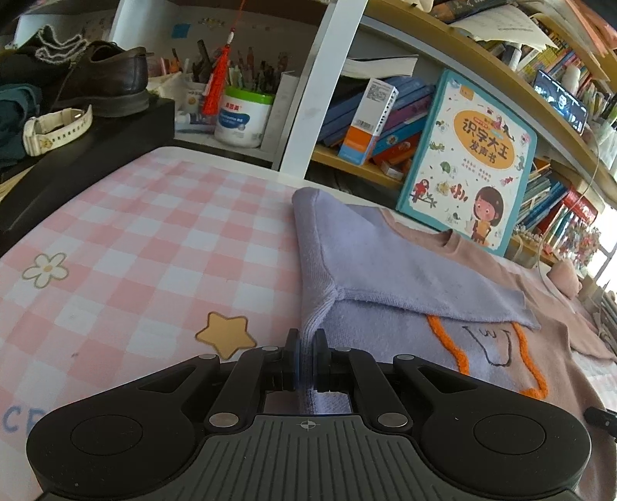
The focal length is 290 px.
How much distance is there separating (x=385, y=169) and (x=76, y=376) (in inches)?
19.30

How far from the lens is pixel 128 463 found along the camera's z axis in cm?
3.9

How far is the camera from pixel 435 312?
22.2cm

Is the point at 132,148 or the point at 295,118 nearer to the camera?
the point at 132,148

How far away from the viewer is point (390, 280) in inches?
9.31

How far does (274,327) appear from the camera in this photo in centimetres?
17.8

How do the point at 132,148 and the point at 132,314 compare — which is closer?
the point at 132,314

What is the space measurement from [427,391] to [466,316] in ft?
0.652

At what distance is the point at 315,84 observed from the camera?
347mm

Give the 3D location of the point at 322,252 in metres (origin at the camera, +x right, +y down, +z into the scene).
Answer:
(0.011, -0.010, 0.231)

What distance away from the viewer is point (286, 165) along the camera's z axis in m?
0.419

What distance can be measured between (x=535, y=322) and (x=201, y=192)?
430 mm

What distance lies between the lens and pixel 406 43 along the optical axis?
0.399 metres

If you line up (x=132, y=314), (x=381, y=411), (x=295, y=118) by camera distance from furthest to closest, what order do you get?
1. (x=295, y=118)
2. (x=132, y=314)
3. (x=381, y=411)

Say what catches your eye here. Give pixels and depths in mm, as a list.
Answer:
- black box [96, 153]: 227 mm

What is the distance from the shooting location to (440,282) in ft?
0.879

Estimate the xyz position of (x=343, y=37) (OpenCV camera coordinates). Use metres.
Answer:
(0.046, -0.315, 0.304)

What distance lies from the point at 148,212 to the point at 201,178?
10.8 centimetres
